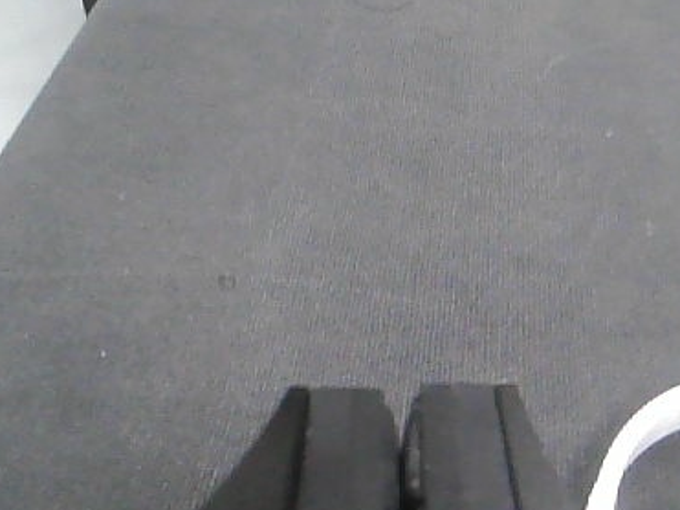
<question>The point at (411, 463) and the point at (112, 492): which of them is farther from the lens?</question>
<answer>the point at (112, 492)</answer>
<question>How far away from the viewer does the point at (114, 90) sit? A rough figure will do.</question>
<answer>52 centimeters</answer>
<question>How far is the point at (411, 463) to the point at (114, 90)? A rough figure will do.</question>
<answer>46 centimeters</answer>
<question>So how far away from us is the point at (125, 365) in this picture? A rough figure will do.</question>
<answer>39 centimeters</answer>
<question>the camera and the point at (506, 193) less than 70 centimeters apart?</question>
<answer>yes</answer>
